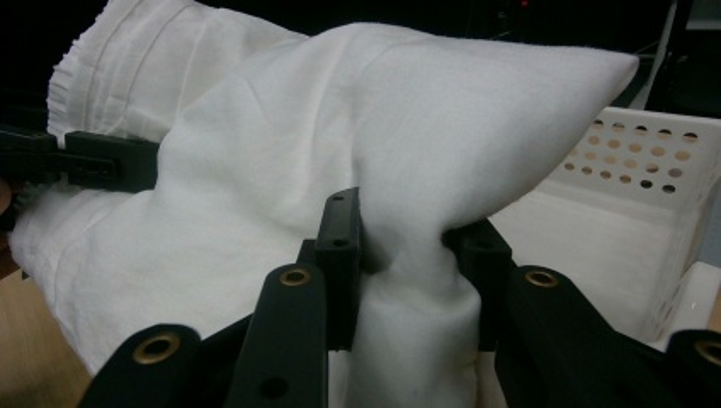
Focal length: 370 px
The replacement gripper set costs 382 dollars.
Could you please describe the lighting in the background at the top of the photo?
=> Very dark
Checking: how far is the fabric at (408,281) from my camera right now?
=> 8 cm
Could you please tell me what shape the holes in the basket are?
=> The holes in the basket are round.
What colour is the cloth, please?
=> White
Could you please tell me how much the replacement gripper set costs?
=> The replacement gripper set costs 382 dollars.
